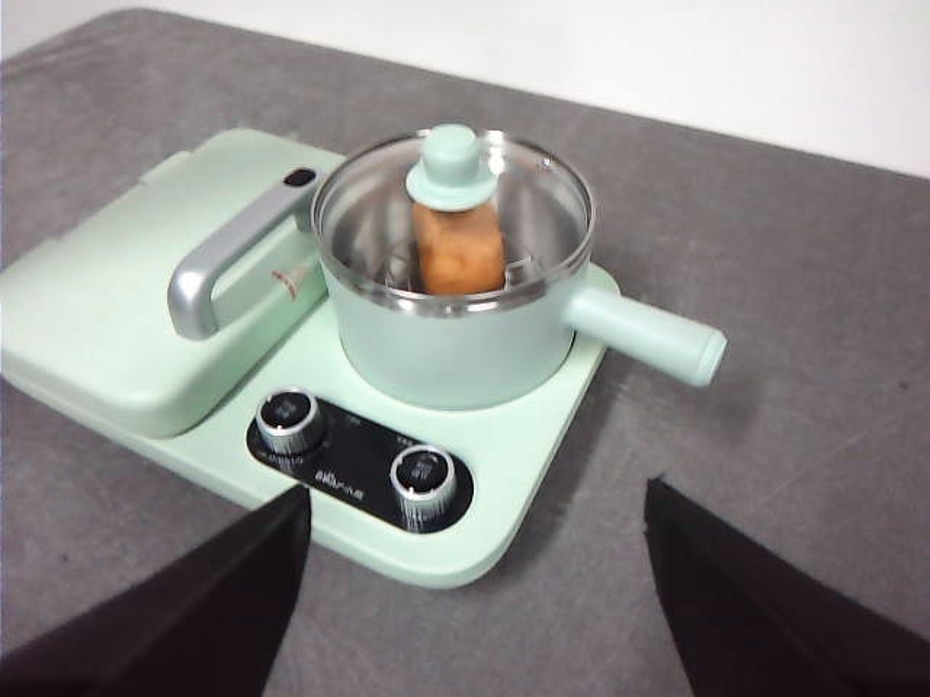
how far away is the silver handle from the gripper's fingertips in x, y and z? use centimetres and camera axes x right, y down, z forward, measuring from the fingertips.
(-13.6, -9.7, 25.9)

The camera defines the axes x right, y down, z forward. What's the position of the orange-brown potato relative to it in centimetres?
(-1.0, -5.3, 35.9)

